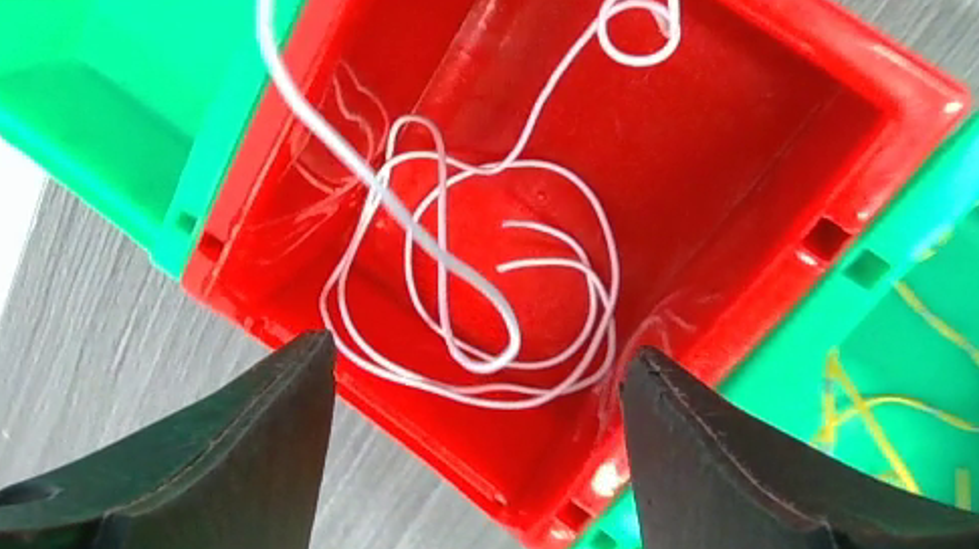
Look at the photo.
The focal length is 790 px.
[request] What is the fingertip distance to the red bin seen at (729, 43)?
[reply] 12.3 cm
